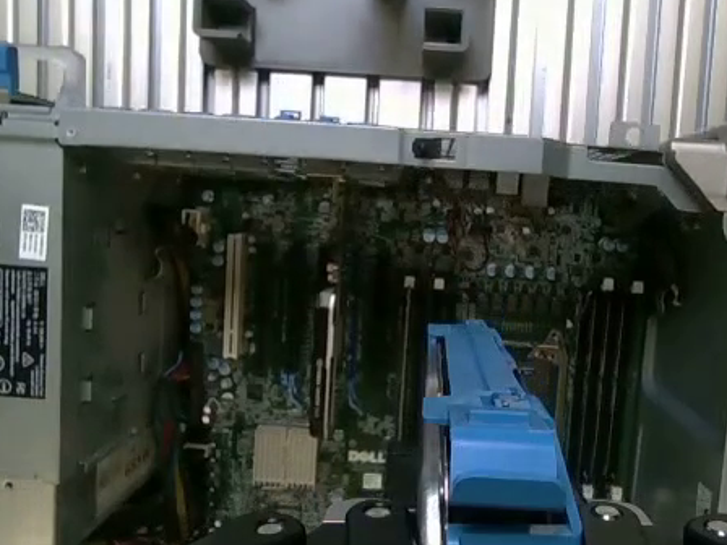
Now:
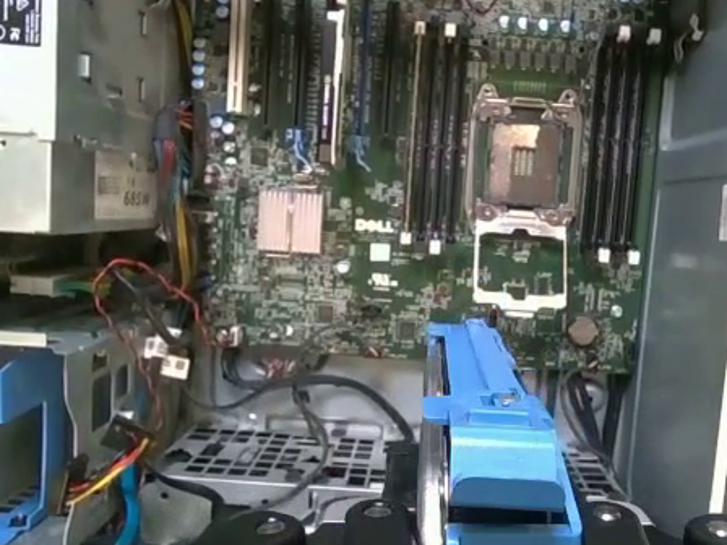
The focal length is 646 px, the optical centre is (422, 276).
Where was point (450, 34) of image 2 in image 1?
[439, 288]
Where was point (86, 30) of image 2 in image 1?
[88, 354]
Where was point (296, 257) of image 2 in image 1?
[291, 487]
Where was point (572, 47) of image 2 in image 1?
[557, 290]
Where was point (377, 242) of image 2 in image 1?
[369, 472]
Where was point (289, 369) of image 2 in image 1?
out of view
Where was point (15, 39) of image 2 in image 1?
[21, 393]
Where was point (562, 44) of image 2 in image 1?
[548, 287]
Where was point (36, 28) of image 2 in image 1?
[41, 383]
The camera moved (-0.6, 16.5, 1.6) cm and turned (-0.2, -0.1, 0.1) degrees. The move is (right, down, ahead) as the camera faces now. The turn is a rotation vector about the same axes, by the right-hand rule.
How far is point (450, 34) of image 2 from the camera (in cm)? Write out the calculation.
In image 1: (439, 288)
Lens distortion: small
With the camera's turn undone = (439, 288) rotated by (0.2, 0.1, -0.1) degrees = (440, 286)
Parallax in y = 286 - 34 = 252 px
Pixels from centre = 286 - 276 = 10 px
Depth = (focal length * move down - pixels from centre * move ahead) / parallax = (646 * 16.5 - 10 * 1.6) / 252 = (10659 - 16) / 252 = 10643 / 252 = 42.2 cm
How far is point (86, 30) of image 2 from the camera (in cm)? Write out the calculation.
In image 1: (88, 354)
Lens distortion: small
With the camera's turn undone = (88, 354) rotated by (0.2, 0.1, -0.1) degrees = (90, 352)
Parallax in y = 352 - 30 = 322 px
Pixels from centre = 352 - 276 = 76 px
Depth = (focal length * move down - pixels from centre * move ahead) / parallax = (646 * 16.5 - 76 * 1.6) / 322 = (10659 - 121.6) / 322 = 10537.4 / 322 = 32.7 cm
